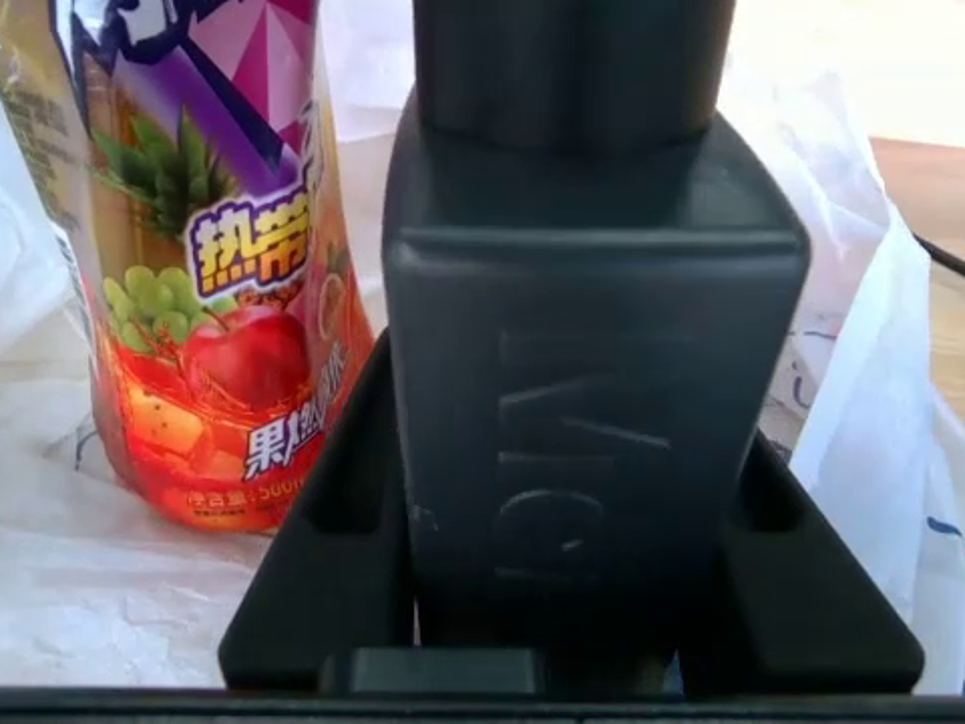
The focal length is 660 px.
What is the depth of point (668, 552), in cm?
7.2
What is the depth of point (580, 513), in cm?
6.9
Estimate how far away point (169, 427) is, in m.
0.125
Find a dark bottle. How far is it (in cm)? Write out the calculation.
Pixel: (596, 240)
Edges: (389, 319), (791, 319)
Size in the image = 791 - 389 = 402 px
Actual size ≈ 3.4 cm
Depth = focal length * actual size / size in the image = 660 * 3.4 / 402 = 5.6 cm
